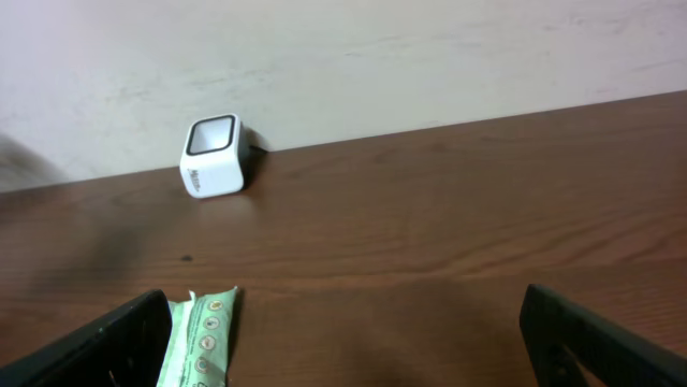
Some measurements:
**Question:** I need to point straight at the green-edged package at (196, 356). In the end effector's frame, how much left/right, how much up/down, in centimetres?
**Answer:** left: 10.9; down: 15.0

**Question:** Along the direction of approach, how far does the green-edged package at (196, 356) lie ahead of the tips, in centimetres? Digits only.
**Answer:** 11.4

